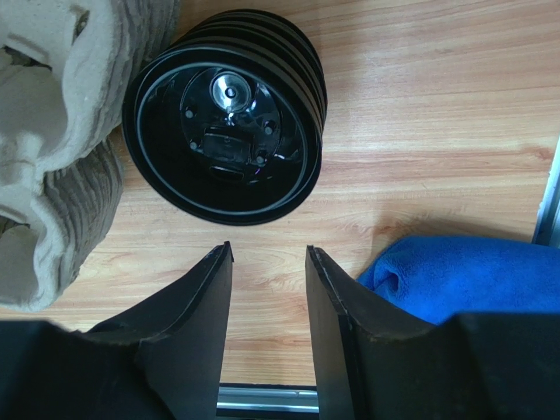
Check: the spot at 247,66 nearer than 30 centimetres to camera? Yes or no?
Yes.
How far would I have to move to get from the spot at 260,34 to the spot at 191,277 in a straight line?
Roughly 11.4 centimetres.
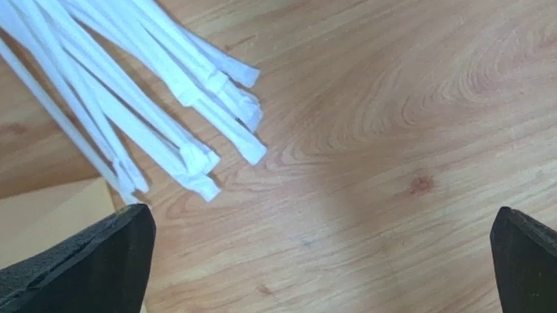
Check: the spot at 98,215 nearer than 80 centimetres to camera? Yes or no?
Yes.
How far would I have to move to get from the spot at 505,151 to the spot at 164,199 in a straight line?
Roughly 23.4 centimetres.
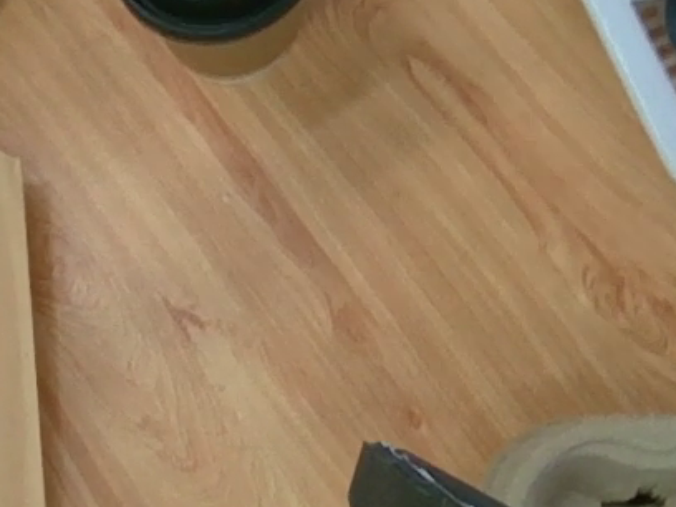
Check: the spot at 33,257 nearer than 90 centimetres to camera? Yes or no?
Yes.
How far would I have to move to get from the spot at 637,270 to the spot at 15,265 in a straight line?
Roughly 27.2 centimetres.
